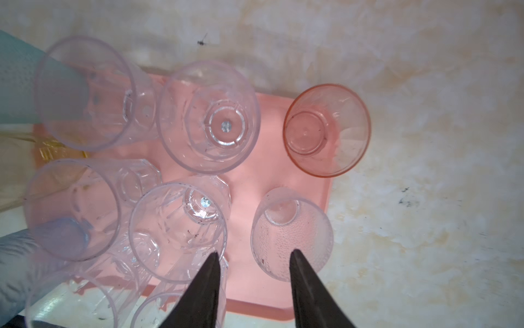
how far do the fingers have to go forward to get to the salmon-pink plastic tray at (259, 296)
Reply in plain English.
The along-axis distance from the fingertips to the salmon-pink plastic tray at (259, 296) works out to 0.082 meters.
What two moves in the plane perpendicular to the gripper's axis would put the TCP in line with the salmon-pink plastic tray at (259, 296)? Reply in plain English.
To line the gripper up with the salmon-pink plastic tray at (259, 296) in its own frame, it should move 0.008 meters to the right and 0.189 meters down.
